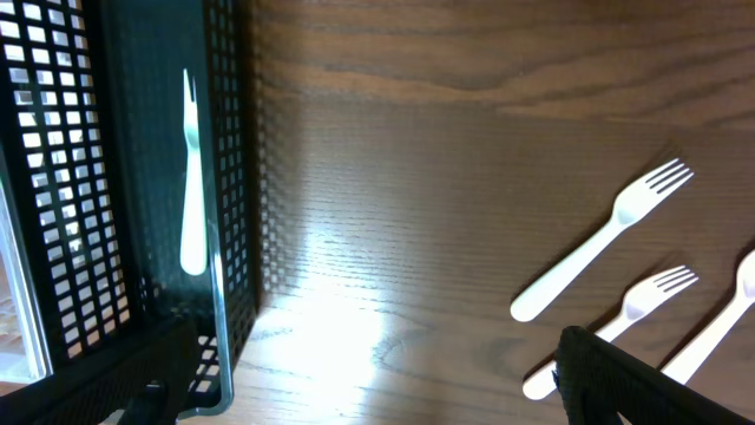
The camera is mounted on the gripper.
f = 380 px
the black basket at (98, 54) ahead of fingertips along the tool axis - 8.6 inches
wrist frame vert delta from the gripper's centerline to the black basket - up: 2.4 inches
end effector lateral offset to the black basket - left: 7.8 inches
